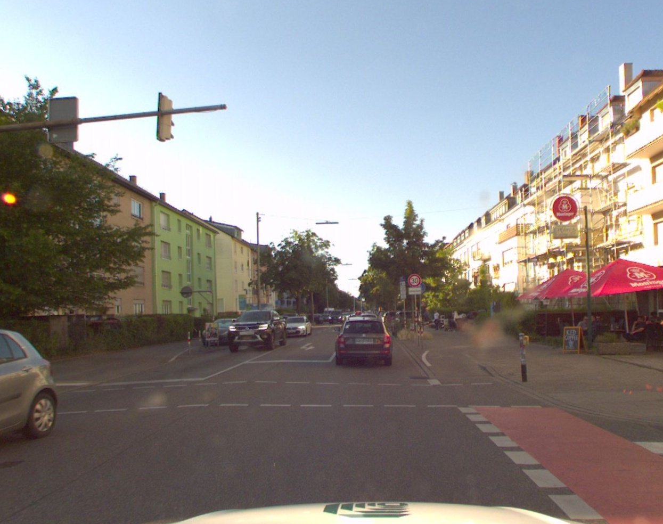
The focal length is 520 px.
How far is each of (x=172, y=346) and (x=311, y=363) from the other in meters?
14.4

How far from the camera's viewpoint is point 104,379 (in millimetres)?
13976

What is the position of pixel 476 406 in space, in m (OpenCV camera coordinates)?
(2.40, 2.34, 8.20)

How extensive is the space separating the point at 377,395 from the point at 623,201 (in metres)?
22.3

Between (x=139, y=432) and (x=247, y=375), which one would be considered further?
(x=247, y=375)

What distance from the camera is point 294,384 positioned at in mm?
11096

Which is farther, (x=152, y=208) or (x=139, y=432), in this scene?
(x=152, y=208)

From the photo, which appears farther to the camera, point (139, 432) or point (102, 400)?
point (102, 400)

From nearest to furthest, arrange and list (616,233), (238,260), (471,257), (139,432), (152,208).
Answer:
(139,432) → (616,233) → (152,208) → (471,257) → (238,260)

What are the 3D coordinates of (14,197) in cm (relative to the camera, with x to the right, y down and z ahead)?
(-998, -195, 1718)

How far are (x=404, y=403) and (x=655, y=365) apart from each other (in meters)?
8.18

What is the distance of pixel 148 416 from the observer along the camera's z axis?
7800 mm

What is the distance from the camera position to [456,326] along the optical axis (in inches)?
1444

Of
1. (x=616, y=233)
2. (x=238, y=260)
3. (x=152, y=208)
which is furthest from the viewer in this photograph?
(x=238, y=260)

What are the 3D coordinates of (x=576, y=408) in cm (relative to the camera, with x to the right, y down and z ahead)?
(402, 236, 807)

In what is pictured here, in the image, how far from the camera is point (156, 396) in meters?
10.1

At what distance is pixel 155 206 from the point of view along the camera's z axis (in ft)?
156

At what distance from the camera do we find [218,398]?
9.17 metres

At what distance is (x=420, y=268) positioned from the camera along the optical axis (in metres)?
28.3

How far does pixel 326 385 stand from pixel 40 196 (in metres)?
16.0

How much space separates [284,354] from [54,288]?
27.5ft

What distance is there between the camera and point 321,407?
26.9 ft

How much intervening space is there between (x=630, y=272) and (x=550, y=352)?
401cm
